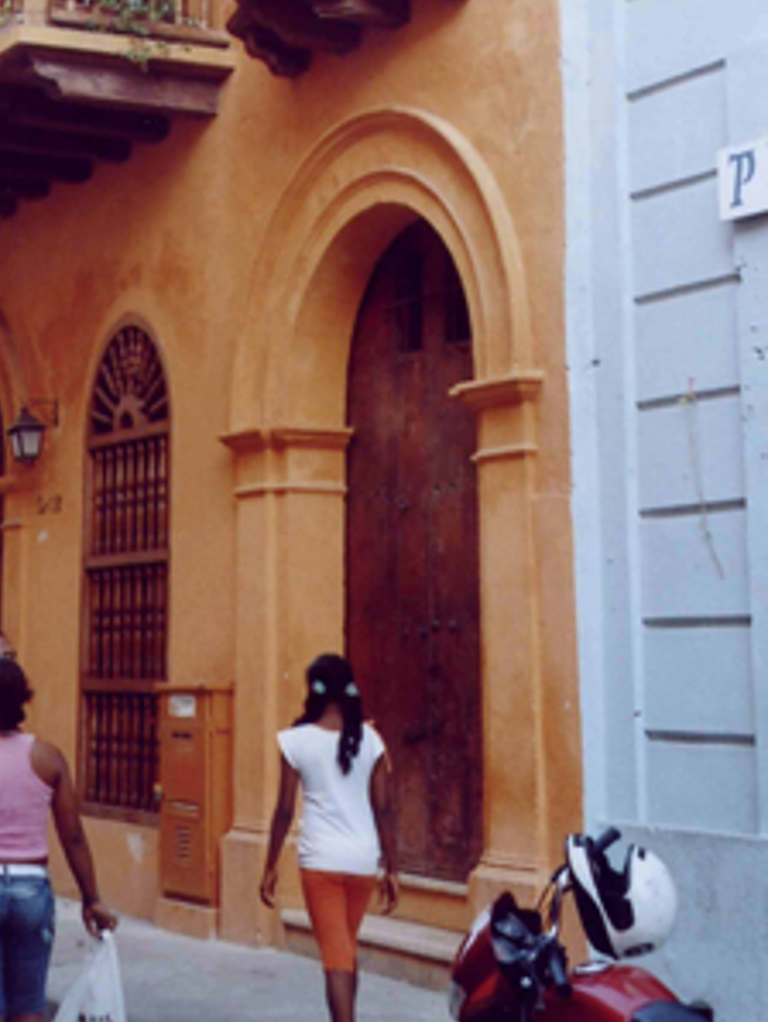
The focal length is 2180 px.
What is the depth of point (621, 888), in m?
5.488
